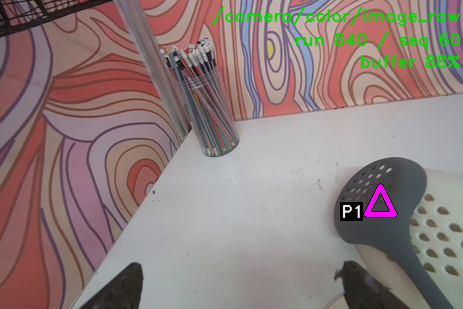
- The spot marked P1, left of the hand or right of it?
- Right
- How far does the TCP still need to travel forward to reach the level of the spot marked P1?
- 9.4cm
